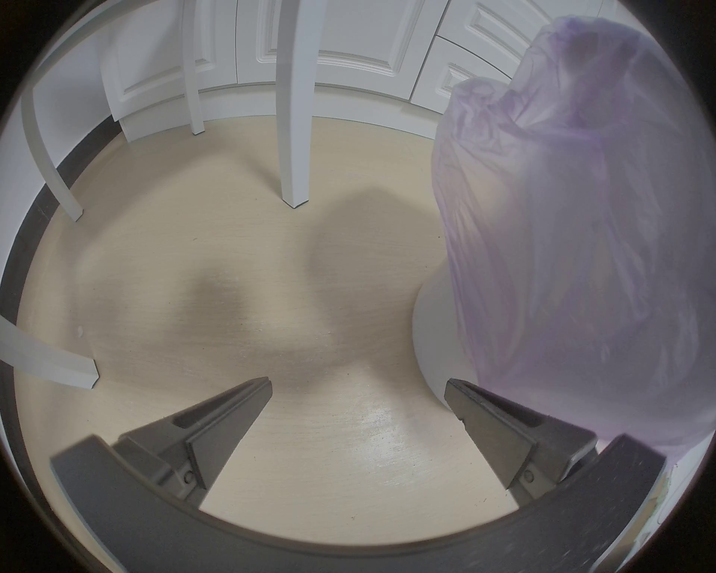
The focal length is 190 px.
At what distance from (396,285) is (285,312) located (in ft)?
0.393

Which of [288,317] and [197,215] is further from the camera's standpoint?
[197,215]

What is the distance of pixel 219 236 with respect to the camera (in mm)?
190

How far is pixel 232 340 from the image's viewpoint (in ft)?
0.493

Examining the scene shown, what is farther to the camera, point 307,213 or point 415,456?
point 307,213

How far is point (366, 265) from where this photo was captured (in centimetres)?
21.3

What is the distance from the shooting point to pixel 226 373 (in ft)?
0.451

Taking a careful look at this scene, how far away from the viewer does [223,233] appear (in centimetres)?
19.2

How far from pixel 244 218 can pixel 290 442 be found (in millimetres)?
239

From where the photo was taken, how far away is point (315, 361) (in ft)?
0.523

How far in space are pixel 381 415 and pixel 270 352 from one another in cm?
11.2

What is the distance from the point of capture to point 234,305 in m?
0.163

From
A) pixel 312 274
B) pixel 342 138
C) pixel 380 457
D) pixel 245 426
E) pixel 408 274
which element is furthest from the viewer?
pixel 342 138

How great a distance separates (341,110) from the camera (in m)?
0.376

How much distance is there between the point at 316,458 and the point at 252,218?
0.840ft

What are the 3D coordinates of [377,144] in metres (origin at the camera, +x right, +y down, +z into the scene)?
(0.042, -0.310, 0.361)

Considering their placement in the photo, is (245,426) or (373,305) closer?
(245,426)

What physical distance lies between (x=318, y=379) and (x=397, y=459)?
10.3 centimetres

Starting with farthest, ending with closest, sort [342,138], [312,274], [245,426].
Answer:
[342,138] > [312,274] > [245,426]

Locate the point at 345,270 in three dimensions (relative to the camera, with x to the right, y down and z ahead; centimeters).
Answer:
(-1.3, -1.8, 20.5)

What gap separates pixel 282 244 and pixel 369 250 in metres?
0.099

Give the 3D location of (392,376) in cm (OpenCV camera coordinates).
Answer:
(3.2, 8.2, 16.7)

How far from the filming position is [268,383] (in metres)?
0.092
